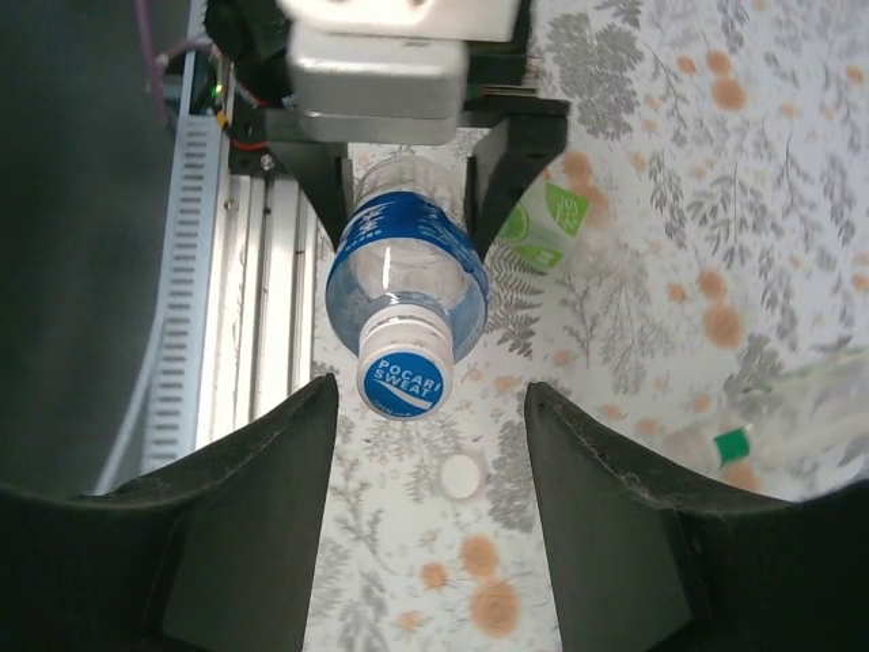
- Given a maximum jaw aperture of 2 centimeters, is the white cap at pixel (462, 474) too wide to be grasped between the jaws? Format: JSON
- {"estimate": true}
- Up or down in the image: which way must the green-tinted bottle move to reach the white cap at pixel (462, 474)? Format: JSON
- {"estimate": "down"}
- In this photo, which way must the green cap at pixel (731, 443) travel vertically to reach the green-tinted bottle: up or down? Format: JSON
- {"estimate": "up"}
